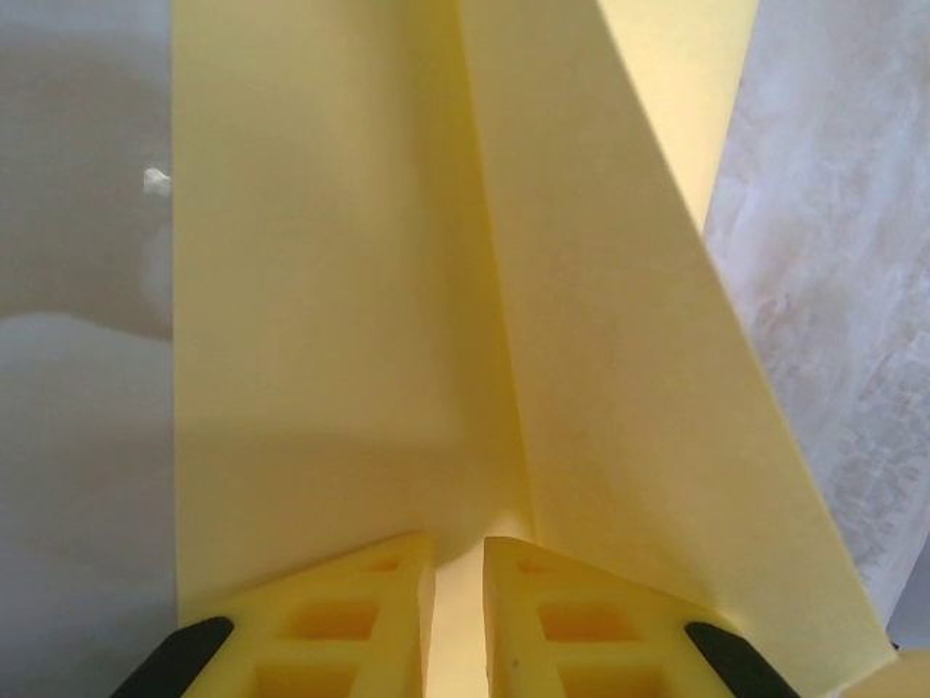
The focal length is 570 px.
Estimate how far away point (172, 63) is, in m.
0.052
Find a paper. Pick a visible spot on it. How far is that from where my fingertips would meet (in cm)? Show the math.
Where the fingertips would meet: at (460, 562), depth: about 9.4 cm
Paper: at (356, 378), depth: about 7.5 cm
Ahead = object depth - fingertip depth = 7.5 - 9.4 = -1.9 cm
Right of the fingertips: about -1.4 cm
Down from the fingertips: about -3.1 cm
Distance = sqrt(ahead^2 + right^2 + down^2) = sqrt((-1.9)^2 + (-1.4)^2 + (-3.1)^2) = 3.9 cm
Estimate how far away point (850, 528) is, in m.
0.277
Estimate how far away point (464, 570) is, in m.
0.100
